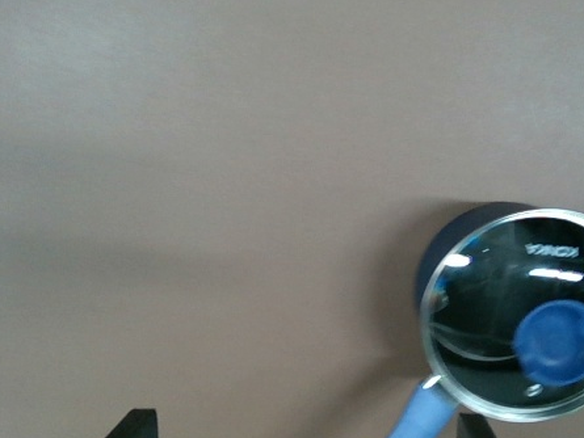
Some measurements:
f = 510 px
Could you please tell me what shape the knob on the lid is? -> Round
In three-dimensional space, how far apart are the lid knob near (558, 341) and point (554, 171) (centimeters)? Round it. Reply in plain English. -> Estimated: 17 cm.
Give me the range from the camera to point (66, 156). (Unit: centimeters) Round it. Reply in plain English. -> Depth: 47 cm.
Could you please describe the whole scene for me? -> A dark blue pot with a clear lid and a lighter blue handle sits at the right side of a plain, greyish-beige surface, partly cut off by the edge of the photo. Two dark gripper tips show along the bottom edge, and the rest of the surface is empty apart from soft shadows.
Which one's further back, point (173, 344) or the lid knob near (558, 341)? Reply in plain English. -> Point (173, 344), I'd say.
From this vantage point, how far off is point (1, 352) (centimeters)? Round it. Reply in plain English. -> 51 cm from the camera.
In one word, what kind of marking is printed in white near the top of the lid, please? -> Lettering
